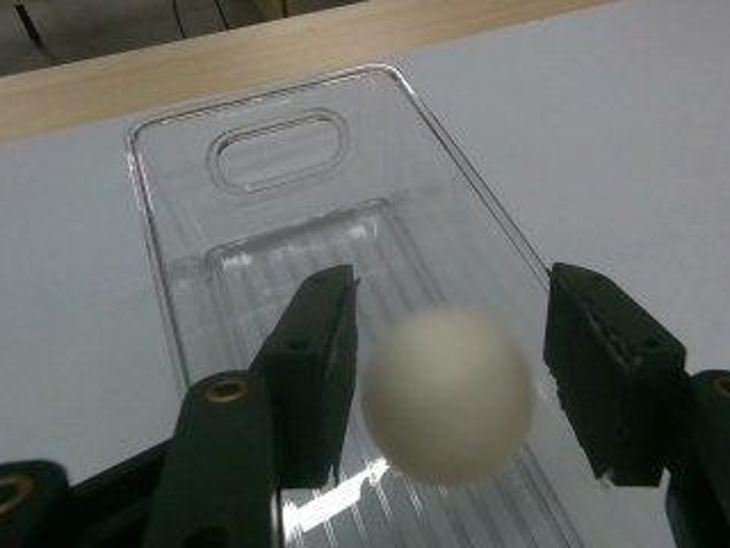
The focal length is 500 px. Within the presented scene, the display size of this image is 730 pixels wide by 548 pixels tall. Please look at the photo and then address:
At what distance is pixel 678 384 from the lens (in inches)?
2.62

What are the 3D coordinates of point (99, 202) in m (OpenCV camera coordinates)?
(-0.130, -0.035, 0.253)

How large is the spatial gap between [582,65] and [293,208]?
21.3cm

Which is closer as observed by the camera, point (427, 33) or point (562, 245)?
point (562, 245)

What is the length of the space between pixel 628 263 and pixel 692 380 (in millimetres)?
179

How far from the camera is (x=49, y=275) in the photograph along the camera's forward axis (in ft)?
0.757

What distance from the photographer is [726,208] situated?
0.241 metres

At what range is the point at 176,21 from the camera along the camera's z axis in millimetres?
1526

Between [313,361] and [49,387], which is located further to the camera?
[49,387]

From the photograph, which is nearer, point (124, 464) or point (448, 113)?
point (124, 464)

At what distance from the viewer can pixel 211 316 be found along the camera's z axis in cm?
21.5

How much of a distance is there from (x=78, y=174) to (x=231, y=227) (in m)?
0.096

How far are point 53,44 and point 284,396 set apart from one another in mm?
1853

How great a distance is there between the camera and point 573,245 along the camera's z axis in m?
0.230

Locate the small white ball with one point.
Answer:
[445, 396]

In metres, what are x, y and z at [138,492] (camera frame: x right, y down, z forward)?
(-0.030, 0.029, 0.068)

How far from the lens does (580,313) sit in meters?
0.081

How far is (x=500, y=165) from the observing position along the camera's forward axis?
0.260m
